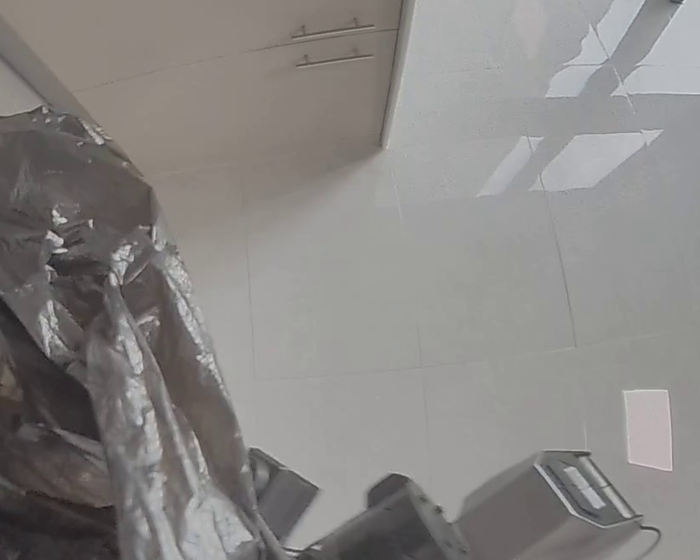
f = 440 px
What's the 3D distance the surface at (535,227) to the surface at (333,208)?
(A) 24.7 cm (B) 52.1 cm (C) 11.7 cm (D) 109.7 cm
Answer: (B)
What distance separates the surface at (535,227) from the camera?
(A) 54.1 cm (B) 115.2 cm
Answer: (B)
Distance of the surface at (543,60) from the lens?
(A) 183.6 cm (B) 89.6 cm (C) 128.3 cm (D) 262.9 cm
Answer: (C)
